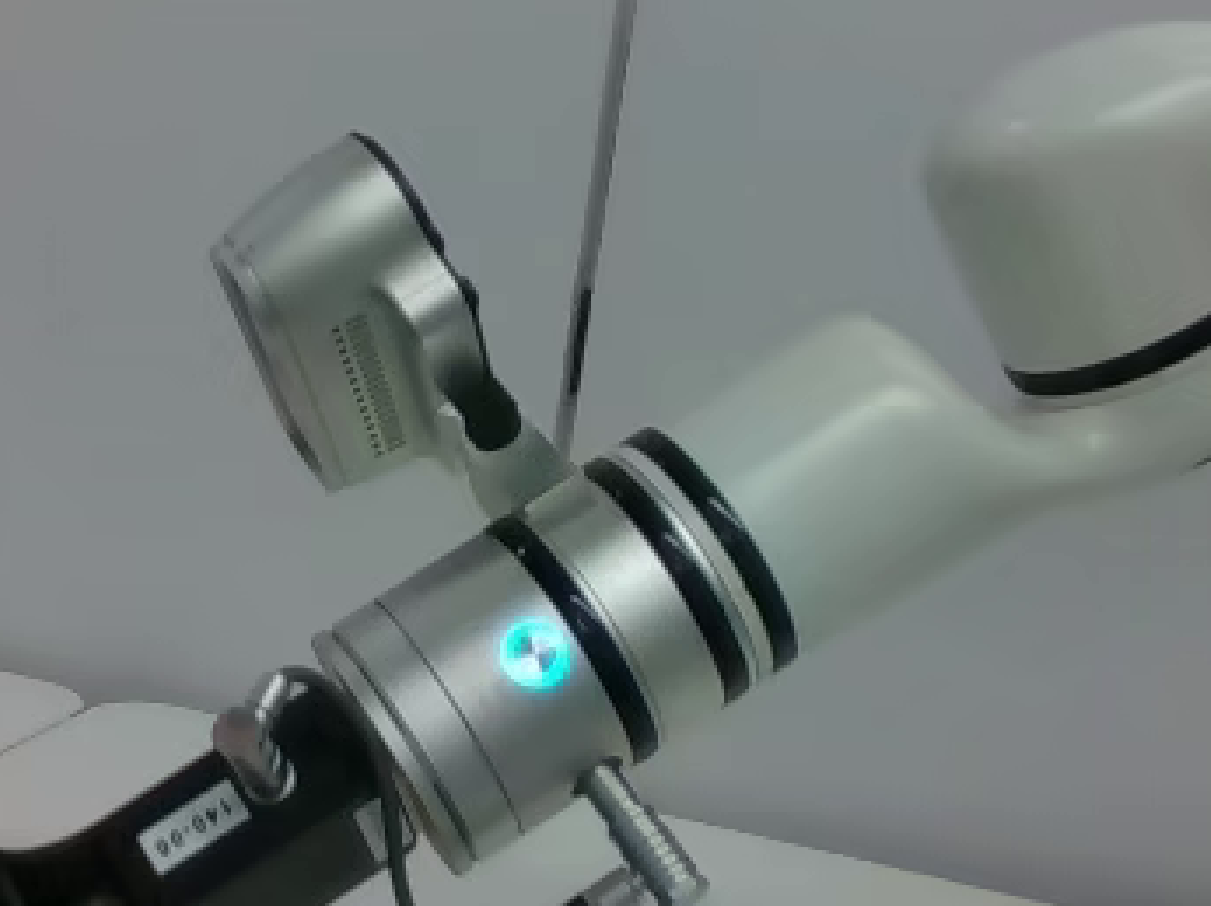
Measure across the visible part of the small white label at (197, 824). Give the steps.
Physical span: about 2.4 cm
Opposite edges: (149, 855), (240, 797)
Span in the image = sqrt((240 - 149)^2 + (855 - 797)^2) = 108 px
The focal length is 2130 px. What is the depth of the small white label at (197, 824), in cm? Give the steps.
Distance from the camera = focal length * physical span / span in the image = 2130 * 2.4 / 108 = 47.3 cm
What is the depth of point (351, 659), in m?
0.473
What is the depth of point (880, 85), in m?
0.782
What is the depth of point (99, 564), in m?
0.905
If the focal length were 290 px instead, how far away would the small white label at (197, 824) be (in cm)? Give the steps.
Distance from the camera = focal length * physical span / span in the image = 290 * 2.4 / 108 = 6.4 cm
